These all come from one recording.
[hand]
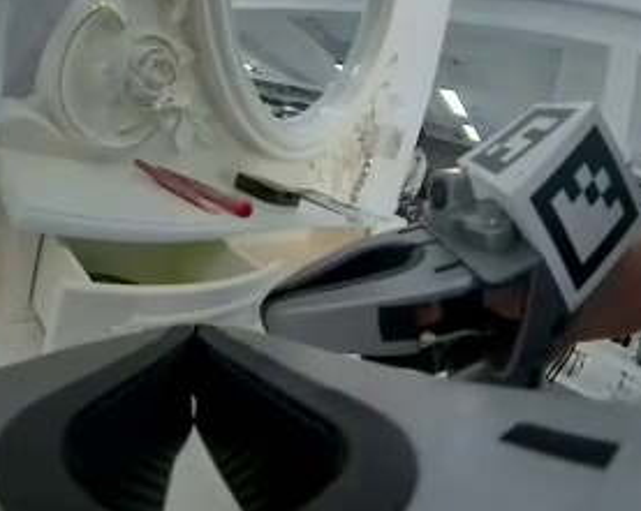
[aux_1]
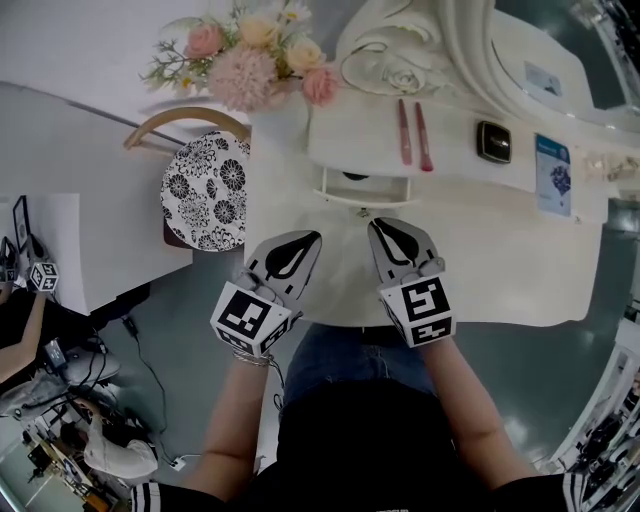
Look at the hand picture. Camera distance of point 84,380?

approx. 2.7 inches

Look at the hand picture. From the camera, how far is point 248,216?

approx. 11.8 inches

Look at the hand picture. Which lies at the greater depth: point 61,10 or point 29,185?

point 61,10

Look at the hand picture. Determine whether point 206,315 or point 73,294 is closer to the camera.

point 73,294

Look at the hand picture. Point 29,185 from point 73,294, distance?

approx. 3.5 inches

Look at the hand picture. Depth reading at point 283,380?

approx. 3.2 inches

